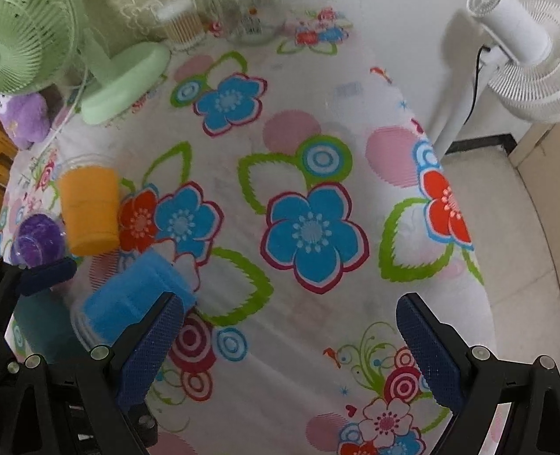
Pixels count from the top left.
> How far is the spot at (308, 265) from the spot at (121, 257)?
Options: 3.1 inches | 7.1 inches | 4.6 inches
7.1 inches
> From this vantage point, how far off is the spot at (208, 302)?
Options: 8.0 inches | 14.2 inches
8.0 inches
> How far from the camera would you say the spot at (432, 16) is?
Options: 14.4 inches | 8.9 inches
14.4 inches
